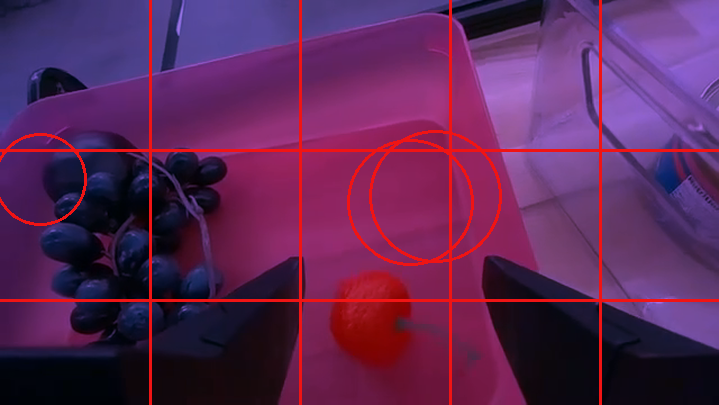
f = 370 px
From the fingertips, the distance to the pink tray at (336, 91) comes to 14.4 centimeters.
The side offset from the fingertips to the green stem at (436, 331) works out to 2.5 centimeters to the right.
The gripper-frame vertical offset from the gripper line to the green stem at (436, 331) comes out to 6.1 centimeters down.
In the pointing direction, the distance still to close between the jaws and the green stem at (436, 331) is 4.7 centimeters.
